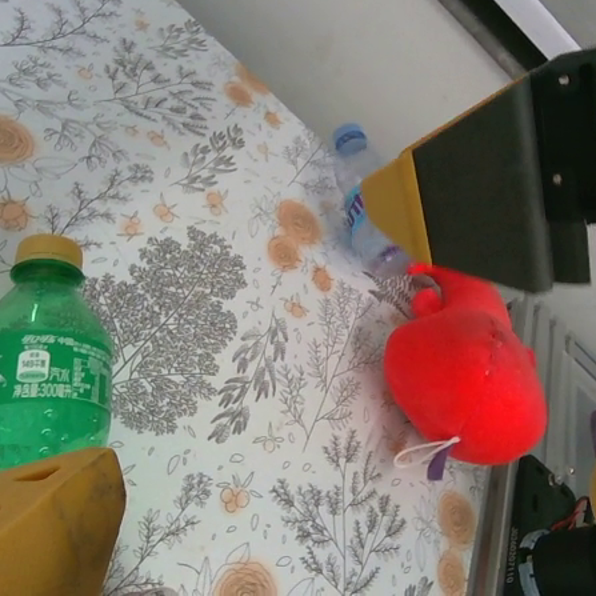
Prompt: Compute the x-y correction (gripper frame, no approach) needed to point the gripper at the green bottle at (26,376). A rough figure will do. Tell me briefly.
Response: Shift 0.13 m to the left and 0.05 m down.

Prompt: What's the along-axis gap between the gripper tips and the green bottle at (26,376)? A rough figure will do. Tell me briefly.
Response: The green bottle at (26,376) is 0.10 m ahead.

